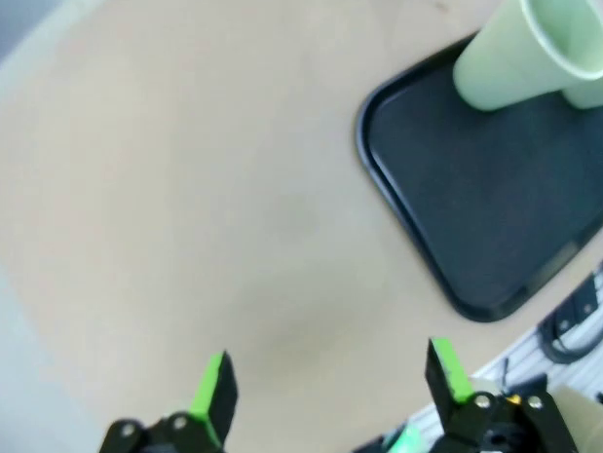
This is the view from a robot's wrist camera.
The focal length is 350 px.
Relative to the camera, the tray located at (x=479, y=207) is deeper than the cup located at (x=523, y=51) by 13 cm.
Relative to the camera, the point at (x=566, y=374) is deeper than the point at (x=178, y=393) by 14 cm.
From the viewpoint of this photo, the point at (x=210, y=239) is 33 cm away.
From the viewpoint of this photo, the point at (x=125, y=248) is 33 cm away.
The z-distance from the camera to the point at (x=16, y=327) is 35 cm.
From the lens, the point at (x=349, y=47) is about 31 cm away.
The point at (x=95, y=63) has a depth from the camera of 32 cm.
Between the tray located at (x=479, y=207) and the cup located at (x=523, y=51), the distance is 17 cm.
